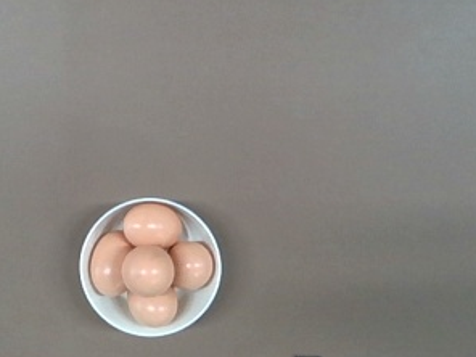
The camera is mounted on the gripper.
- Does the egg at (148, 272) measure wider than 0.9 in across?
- yes
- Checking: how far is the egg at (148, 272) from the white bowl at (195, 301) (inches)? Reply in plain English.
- As the crow flies, the egg at (148, 272) to the white bowl at (195, 301) is 2.3 in.
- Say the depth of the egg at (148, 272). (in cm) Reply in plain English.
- The range from the camera to the egg at (148, 272) is 50.5 cm.
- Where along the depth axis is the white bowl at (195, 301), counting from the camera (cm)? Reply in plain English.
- The depth of the white bowl at (195, 301) is 53.6 cm.
